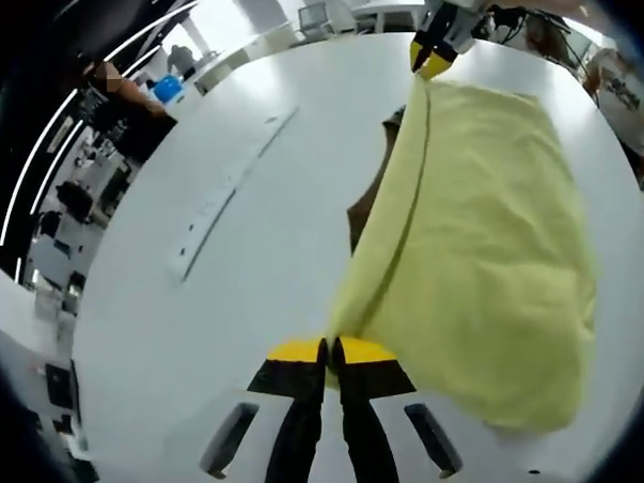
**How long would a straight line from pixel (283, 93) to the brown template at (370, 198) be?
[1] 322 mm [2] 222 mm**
[1]

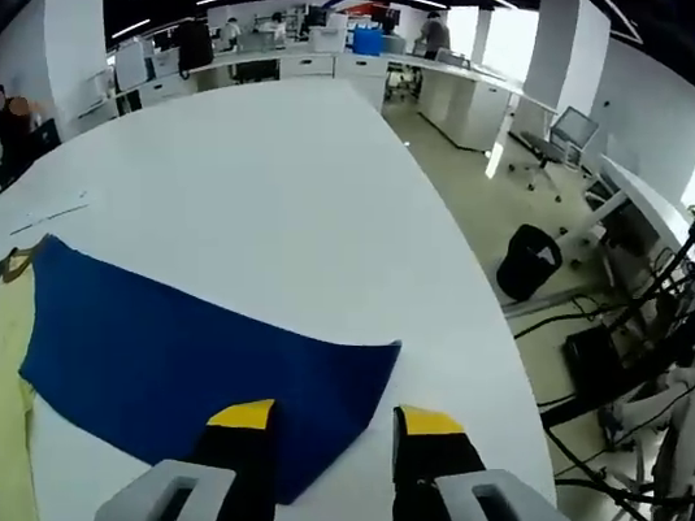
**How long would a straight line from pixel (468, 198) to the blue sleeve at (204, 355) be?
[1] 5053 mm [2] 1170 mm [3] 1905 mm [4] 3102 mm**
[3]

